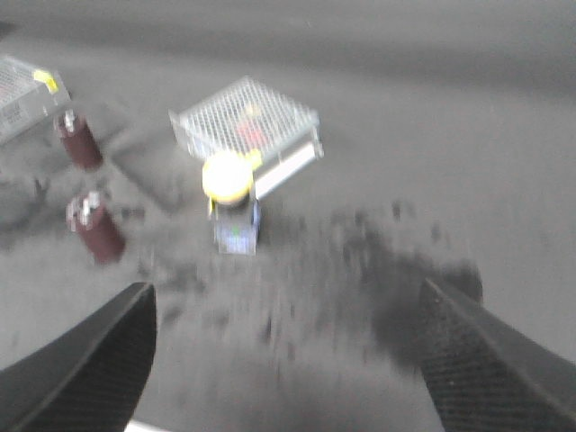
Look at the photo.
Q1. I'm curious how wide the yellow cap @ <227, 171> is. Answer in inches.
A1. I'd put it at 1.5 inches.

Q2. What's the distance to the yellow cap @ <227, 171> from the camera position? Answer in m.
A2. I'd estimate 0.344 meters.

